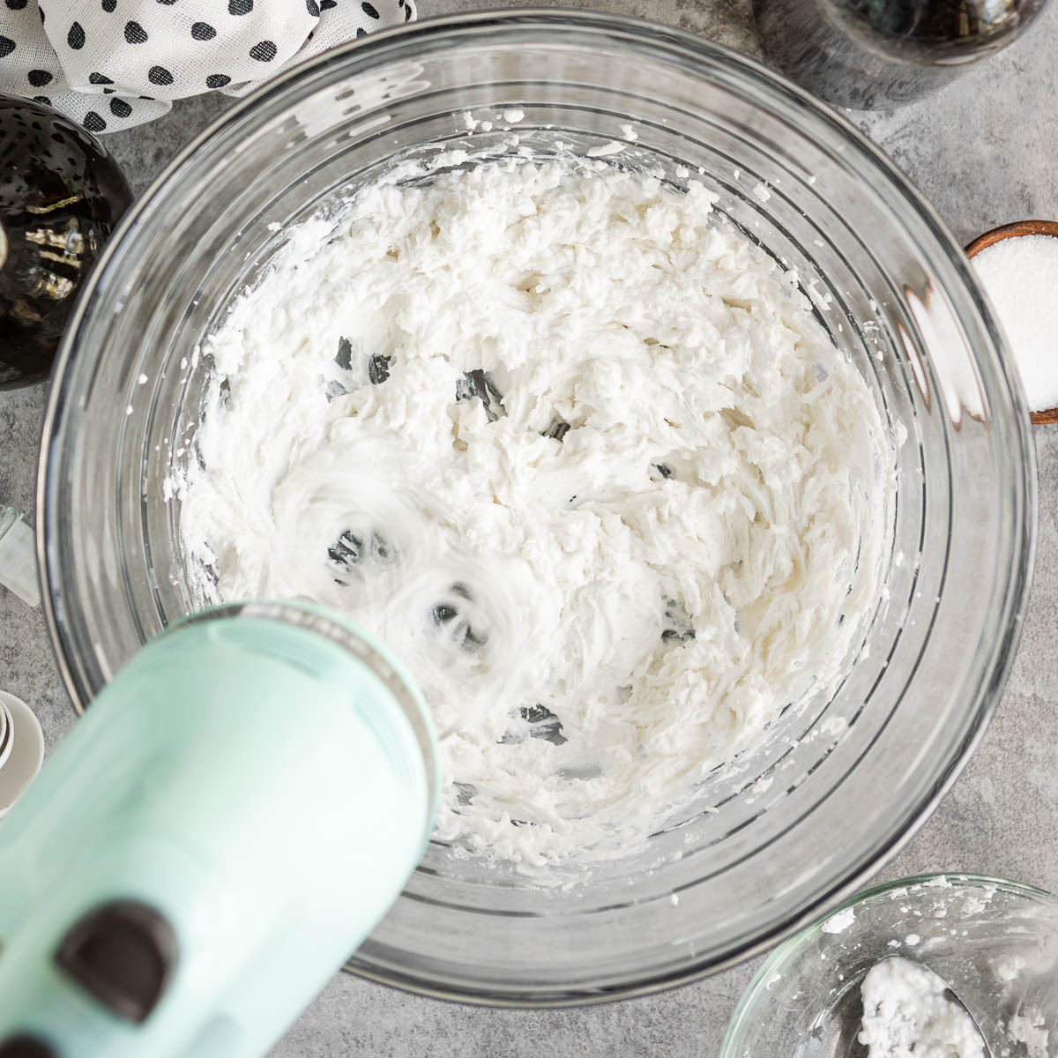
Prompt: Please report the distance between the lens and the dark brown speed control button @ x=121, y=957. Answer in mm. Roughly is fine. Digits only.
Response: 270

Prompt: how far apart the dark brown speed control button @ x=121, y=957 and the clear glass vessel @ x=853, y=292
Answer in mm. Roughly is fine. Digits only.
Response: 264

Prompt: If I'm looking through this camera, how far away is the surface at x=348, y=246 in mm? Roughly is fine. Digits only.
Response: 427

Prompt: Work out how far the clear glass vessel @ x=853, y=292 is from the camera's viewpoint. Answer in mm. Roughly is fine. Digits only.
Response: 415

